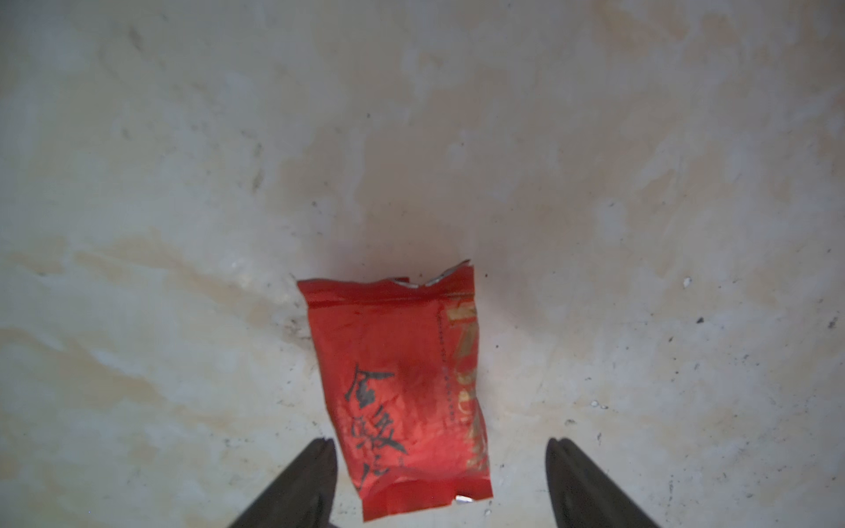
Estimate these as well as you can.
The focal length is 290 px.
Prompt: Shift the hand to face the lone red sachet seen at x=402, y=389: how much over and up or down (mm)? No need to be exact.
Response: left 10 millimetres; up 16 millimetres

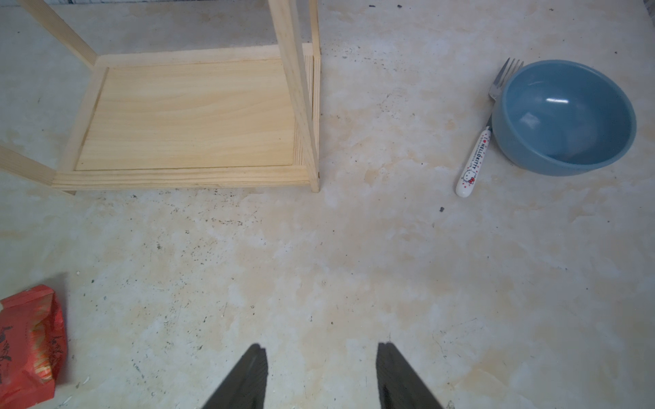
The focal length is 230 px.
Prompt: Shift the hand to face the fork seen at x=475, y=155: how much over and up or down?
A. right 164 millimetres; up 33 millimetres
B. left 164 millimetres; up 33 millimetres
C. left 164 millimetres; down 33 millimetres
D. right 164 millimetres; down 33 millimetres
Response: A

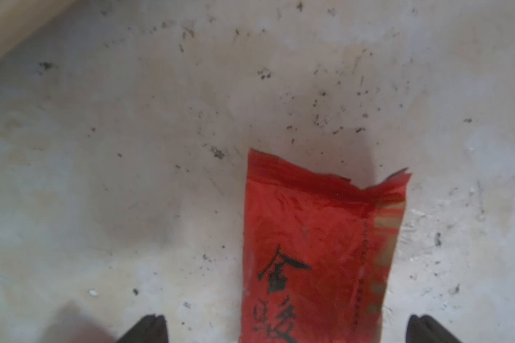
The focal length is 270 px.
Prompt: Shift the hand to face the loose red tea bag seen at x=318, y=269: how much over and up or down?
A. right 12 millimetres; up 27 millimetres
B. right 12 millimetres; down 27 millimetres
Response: A

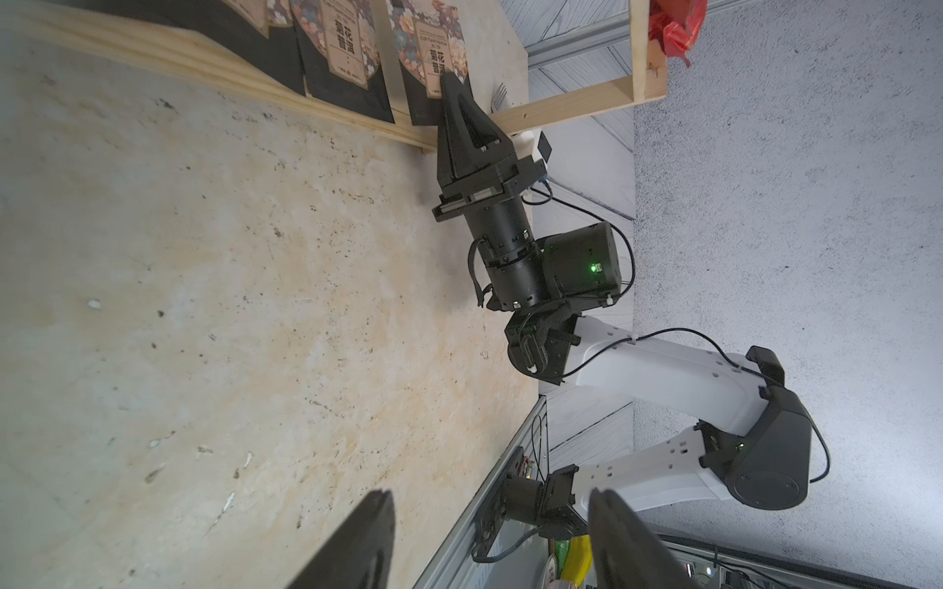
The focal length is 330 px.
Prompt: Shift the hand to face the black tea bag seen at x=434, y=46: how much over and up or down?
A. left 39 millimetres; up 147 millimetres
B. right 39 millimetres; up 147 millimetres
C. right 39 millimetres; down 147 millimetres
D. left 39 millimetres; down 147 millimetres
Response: A

